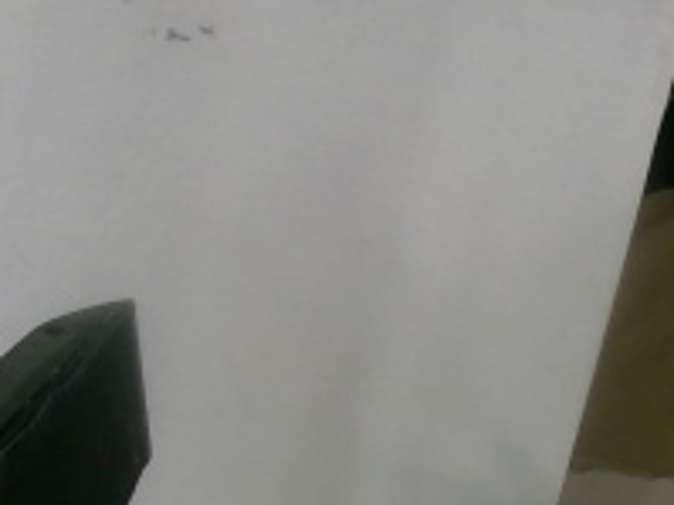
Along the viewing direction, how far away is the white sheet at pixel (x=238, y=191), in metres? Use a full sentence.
Relative to the camera, the white sheet at pixel (x=238, y=191) sits at a depth of 0.249 m.
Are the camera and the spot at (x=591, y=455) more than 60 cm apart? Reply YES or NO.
NO.
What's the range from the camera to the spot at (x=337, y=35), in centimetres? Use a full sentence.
The spot at (x=337, y=35) has a depth from the camera of 24.4 cm.
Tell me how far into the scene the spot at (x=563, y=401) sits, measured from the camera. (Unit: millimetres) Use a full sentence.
The range from the camera to the spot at (x=563, y=401) is 256 mm.
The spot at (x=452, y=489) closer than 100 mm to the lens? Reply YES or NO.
NO.
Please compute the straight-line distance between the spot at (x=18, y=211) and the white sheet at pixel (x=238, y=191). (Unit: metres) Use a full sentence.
Measured in 3D, the distance from the spot at (x=18, y=211) to the white sheet at pixel (x=238, y=191) is 0.074 m.
